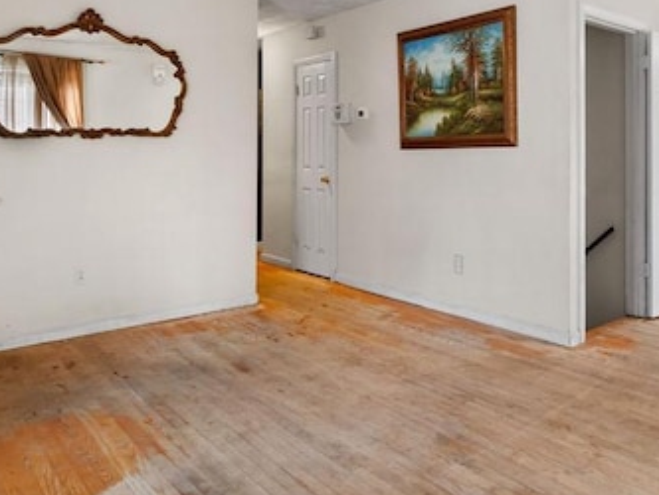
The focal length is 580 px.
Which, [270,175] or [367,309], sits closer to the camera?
[367,309]

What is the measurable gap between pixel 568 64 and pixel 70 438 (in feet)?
10.9

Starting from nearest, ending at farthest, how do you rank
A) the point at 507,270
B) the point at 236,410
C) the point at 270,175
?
the point at 236,410
the point at 507,270
the point at 270,175

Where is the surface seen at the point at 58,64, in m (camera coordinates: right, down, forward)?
(-1.76, -1.23, 4.07)

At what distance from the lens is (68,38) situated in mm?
4064

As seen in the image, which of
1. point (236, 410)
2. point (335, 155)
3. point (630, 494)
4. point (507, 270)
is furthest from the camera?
point (335, 155)

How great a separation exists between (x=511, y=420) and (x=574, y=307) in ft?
4.14

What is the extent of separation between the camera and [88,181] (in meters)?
4.29

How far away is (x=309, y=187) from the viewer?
6086 mm

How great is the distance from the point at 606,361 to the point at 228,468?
2.22m

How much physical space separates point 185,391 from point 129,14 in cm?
267

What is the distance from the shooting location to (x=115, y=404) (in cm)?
317

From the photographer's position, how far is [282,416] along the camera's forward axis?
9.56ft

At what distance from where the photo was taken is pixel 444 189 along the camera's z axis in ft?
14.7

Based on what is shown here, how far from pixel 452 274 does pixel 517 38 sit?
6.00ft

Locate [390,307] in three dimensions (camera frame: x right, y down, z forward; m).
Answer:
(0.52, 0.47, 4.80)

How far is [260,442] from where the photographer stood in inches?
105

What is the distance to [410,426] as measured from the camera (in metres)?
2.72

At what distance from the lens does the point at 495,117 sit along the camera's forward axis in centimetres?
397

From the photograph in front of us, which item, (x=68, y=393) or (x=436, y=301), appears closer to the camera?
(x=68, y=393)

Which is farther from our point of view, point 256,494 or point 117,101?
point 117,101

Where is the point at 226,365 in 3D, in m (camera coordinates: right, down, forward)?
(-0.57, 0.67, 3.65)

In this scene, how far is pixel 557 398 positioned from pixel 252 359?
1.79 metres
